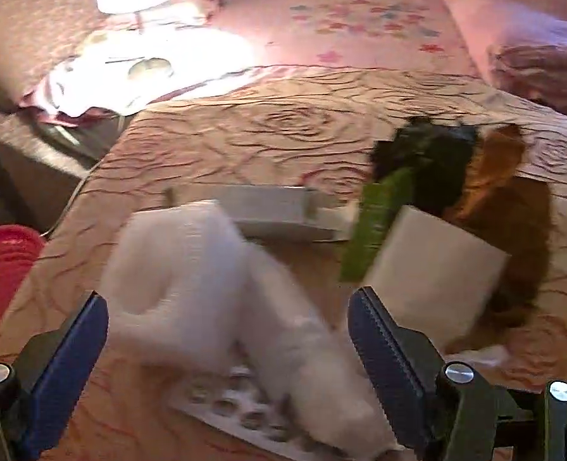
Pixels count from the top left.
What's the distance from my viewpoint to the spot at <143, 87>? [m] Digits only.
0.788
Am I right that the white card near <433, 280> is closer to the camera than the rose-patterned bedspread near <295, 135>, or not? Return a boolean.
True
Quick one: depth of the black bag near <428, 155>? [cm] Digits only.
22.2
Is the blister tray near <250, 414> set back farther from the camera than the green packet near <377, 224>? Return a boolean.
False
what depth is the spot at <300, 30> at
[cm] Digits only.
89.4
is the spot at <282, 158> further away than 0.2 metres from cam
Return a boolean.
True
